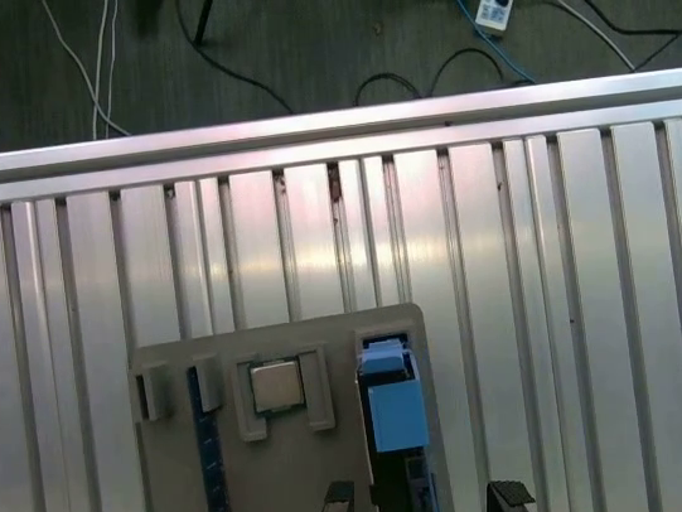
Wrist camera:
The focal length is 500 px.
> Ignore everything else; how wide is the square silver processor?
[A] 3.2 cm
[B] 1.5 cm
[C] 0.7 cm
[D] 6.7 cm
A
> whats closer to the camera the white power strip or the square silver processor
[A] the white power strip
[B] the square silver processor
B
